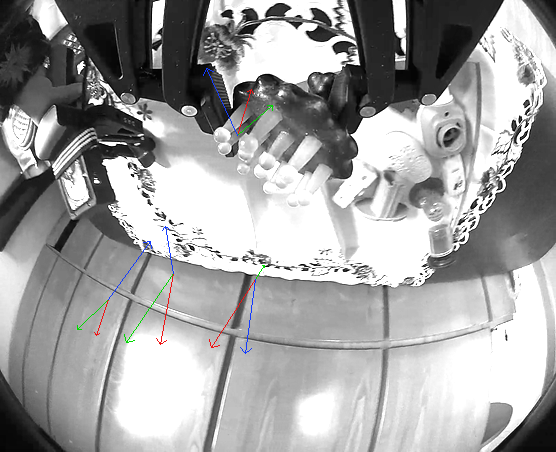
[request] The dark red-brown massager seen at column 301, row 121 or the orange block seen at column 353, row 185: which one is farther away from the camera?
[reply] I think the orange block.
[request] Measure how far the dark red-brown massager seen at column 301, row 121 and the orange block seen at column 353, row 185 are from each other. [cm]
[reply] About 17.1 cm, straight-line.
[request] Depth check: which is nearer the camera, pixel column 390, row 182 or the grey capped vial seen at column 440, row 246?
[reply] Looks like pixel column 390, row 182.
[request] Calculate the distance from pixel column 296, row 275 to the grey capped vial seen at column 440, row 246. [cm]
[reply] They're about 32.2 cm apart.
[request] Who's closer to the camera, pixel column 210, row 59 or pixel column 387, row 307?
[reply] Pretty sure it's pixel column 210, row 59.
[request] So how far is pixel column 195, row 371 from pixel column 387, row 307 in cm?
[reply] It comes to 52.5 cm.
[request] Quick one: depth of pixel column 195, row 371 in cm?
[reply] Pixel column 195, row 371 sits about 39.7 cm away.
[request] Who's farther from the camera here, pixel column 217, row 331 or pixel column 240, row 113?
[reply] That's pixel column 217, row 331.
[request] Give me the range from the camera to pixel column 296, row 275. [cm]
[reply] It's 48.2 cm away.
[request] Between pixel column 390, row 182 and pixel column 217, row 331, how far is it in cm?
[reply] About 52.3 cm apart.
